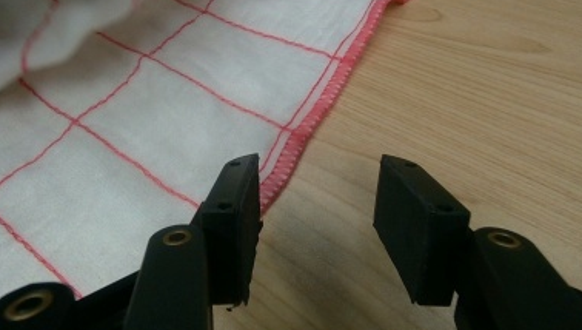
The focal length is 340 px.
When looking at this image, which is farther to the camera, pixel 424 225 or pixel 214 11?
pixel 214 11

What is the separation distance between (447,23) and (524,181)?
0.092 meters

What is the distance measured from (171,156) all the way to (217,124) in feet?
0.078

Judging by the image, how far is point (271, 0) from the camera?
0.189 metres

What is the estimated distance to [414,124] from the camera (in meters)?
0.141

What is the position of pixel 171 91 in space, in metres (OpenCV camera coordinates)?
(-0.056, -0.034, 0.155)

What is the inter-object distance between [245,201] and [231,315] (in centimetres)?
4.9

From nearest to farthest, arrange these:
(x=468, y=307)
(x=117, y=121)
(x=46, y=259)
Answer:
(x=468, y=307)
(x=46, y=259)
(x=117, y=121)

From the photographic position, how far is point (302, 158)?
0.135 metres

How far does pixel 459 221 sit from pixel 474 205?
6.3 cm

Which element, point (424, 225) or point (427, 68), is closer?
point (424, 225)

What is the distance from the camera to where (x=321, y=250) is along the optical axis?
11.6cm

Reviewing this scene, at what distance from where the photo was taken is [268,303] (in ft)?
0.353

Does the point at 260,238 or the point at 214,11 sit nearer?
the point at 260,238

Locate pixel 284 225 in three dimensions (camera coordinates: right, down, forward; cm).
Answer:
(-0.3, 2.2, 12.1)

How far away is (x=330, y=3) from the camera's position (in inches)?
7.29

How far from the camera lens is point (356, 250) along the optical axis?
115 mm

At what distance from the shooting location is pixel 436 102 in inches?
5.77

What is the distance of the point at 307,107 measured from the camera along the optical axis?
148 mm

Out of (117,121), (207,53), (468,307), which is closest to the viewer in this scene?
(468,307)

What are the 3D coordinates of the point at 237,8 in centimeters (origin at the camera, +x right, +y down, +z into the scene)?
(-3.0, -8.7, 18.7)

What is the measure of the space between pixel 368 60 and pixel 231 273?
0.125m

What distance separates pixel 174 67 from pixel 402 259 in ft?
0.453
